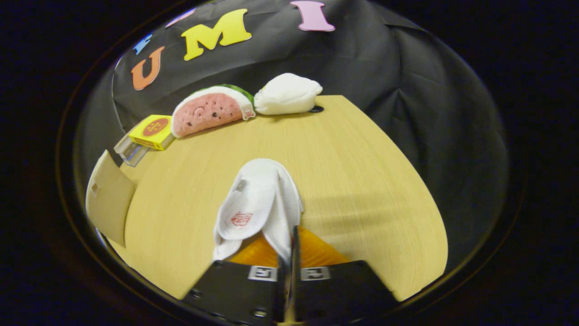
1. What distance separates the wooden table at [362, 181] from the plush watermelon slice at [210, 110]?
42.2 centimetres.
2. Determine the distance from pixel [306, 218] to pixel [366, 168].
14.4 centimetres.
3. Can you tell how much farther the camera is from the wooden table at [362, 181] than from pixel [360, 246]?
8.2 centimetres.
4. Determine whether the plush watermelon slice at [210, 110] is positioned at a distance of less than 20 centimetres from the camera. True or false?
False.
5. Pixel [393, 210] closer than pixel [366, 168]? True or false?
True.
